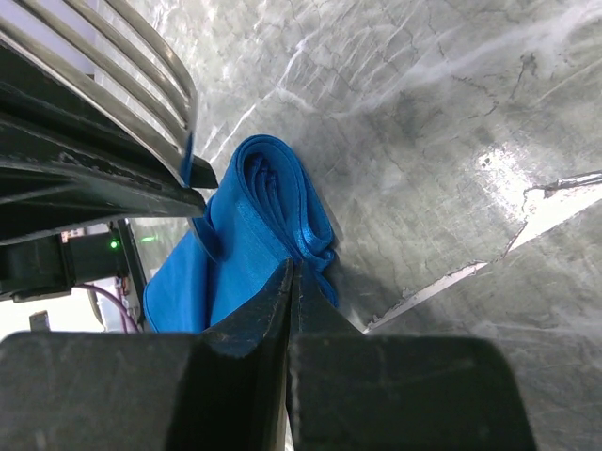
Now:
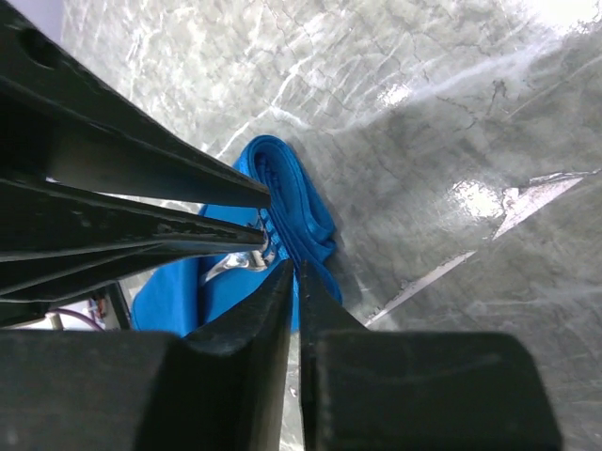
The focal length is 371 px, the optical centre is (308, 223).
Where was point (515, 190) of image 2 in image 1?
[540, 192]
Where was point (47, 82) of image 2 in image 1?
moved
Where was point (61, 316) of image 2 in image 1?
[87, 291]
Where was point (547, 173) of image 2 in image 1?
[582, 173]
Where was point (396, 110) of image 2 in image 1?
[406, 92]
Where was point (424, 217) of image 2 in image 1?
[431, 218]
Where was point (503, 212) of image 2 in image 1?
[523, 219]
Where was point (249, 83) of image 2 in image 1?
[257, 61]
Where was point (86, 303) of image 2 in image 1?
[111, 279]
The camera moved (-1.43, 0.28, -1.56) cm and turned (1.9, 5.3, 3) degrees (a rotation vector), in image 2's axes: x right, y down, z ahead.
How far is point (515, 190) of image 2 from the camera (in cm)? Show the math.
Match in image 1: (540, 192)
Lens distortion: small
With the camera's turn undone = (540, 192) rotated by (-1.9, -5.3, -3) degrees = (493, 195)
Shift in x = 493 - 515 = -22 px
Pixels from centre = 493 - 308 = 185 px
Depth = (focal length × move right - pixels from centre × move ahead) / shift = (371 × (-1.43) - 185 × (-1.56)) / (-22) = (-530.53 - (-288.6)) / (-22) = -241.93 / (-22) = 11.0 cm
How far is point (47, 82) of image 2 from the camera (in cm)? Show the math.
Match in image 1: it moved, so can't triangulate
Depth ≈ 8.2 cm
